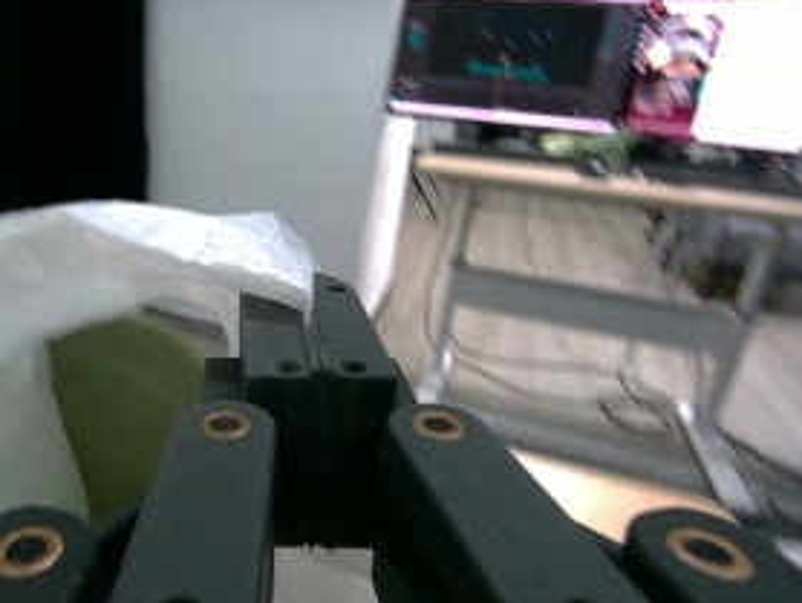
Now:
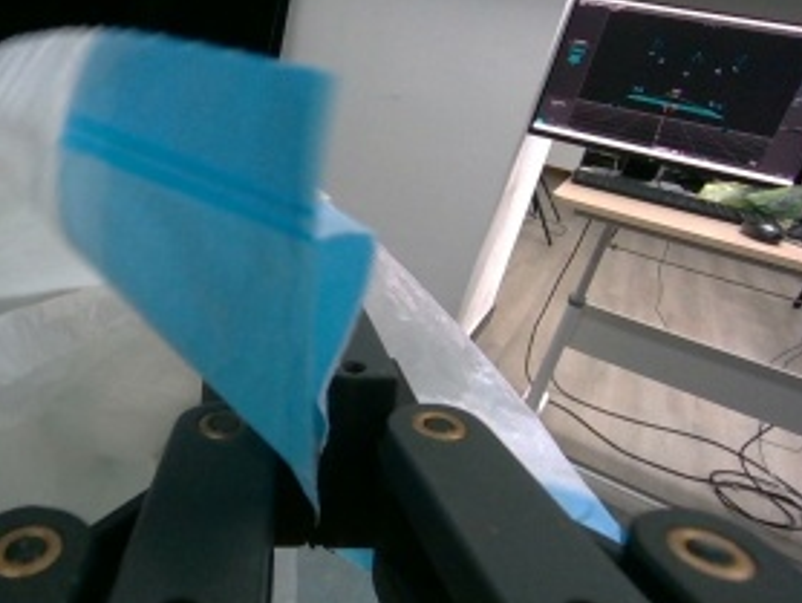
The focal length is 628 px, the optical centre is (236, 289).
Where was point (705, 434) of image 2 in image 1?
[590, 366]
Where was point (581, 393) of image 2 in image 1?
[480, 349]
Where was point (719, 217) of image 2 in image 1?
[560, 165]
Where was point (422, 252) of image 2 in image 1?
[312, 240]
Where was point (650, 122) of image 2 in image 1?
[488, 89]
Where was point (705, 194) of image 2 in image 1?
[545, 145]
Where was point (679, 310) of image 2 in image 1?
[551, 257]
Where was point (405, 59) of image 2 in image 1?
[264, 60]
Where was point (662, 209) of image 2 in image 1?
[512, 164]
